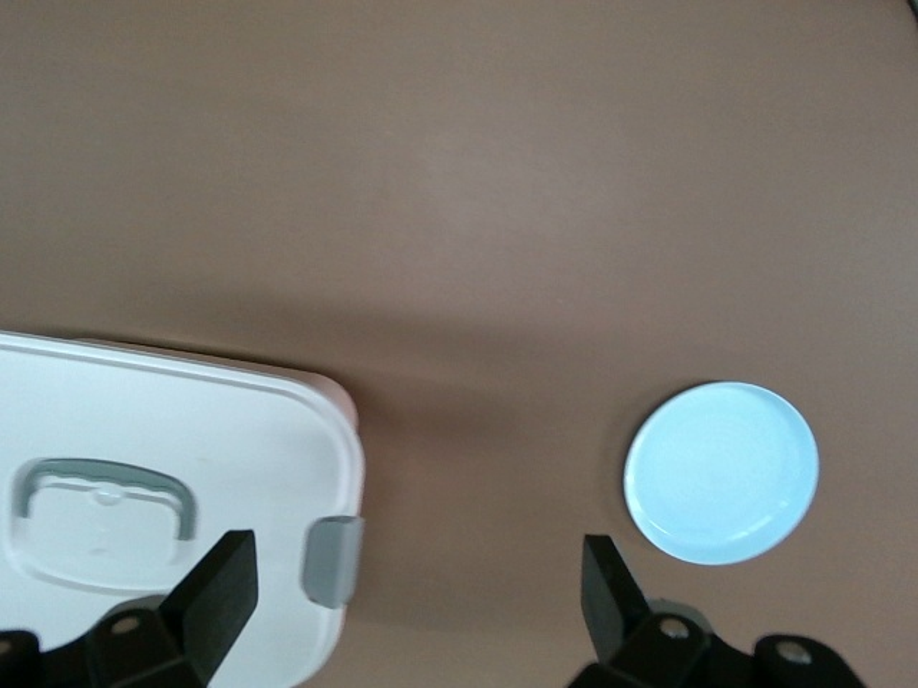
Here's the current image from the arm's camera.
Width across the light blue plate, please. Report lengths in centimetres. Answer in JSON. Answer: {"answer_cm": 18.4}
How far is the light blue plate from where the picture was taken? Report lengths in centimetres. Answer in JSON. Answer: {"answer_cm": 54.2}
